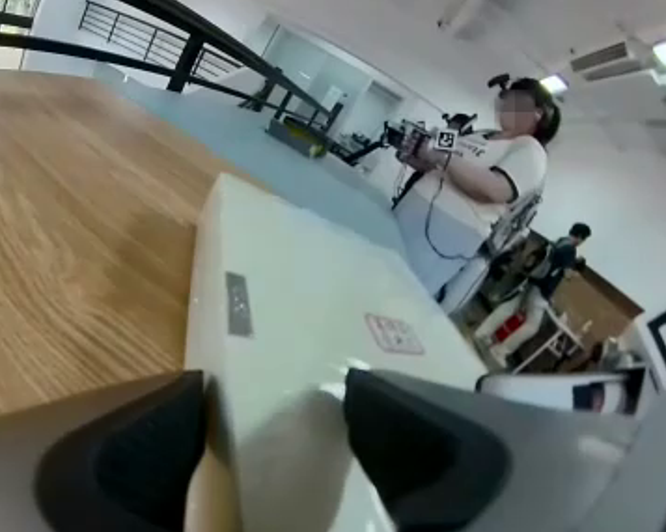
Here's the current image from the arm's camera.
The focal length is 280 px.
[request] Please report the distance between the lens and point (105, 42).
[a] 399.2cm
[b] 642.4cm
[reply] a
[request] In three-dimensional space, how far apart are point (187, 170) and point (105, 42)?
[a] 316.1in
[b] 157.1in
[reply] a
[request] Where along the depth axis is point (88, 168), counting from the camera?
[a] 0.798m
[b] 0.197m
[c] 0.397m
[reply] b
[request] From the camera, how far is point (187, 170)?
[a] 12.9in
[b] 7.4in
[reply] a
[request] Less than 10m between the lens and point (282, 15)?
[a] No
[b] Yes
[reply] b
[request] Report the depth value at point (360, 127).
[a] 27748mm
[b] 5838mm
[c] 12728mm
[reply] b
